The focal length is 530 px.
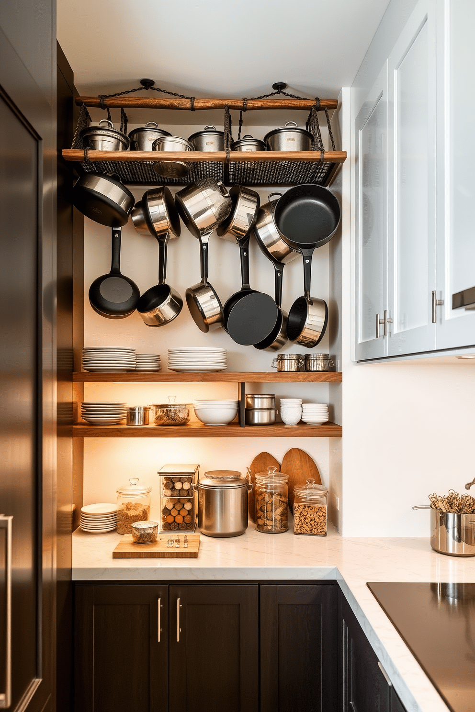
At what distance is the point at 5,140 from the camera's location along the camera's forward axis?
3.59 ft

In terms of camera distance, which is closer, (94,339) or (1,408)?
(1,408)

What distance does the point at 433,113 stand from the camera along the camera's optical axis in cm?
130

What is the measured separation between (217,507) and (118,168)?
143cm

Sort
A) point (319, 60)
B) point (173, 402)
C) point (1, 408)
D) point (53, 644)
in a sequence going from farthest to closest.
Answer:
point (173, 402) > point (319, 60) > point (53, 644) > point (1, 408)

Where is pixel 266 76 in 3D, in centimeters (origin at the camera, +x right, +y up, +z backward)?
(12, 112, -212)

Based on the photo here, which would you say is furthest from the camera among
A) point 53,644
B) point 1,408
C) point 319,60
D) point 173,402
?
point 173,402

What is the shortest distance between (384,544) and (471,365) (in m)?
0.77

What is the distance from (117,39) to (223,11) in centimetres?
40

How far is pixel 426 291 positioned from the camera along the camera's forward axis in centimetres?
137

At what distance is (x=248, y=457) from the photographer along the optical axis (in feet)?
8.09

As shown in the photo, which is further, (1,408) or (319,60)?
(319,60)

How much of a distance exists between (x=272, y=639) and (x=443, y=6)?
1.91m

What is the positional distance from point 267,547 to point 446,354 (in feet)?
3.67

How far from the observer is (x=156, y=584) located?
1822mm

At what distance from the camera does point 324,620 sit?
1.81 m

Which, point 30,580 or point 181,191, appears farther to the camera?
point 181,191

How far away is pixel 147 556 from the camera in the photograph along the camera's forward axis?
190 cm

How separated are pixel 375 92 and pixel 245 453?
5.16 ft

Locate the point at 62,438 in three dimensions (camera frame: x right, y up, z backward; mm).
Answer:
(-639, -300, -1937)

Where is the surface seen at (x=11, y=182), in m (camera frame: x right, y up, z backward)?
(-0.48, 0.37, -1.13)

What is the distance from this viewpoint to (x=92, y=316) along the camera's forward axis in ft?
8.04

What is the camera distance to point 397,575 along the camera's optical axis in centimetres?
169
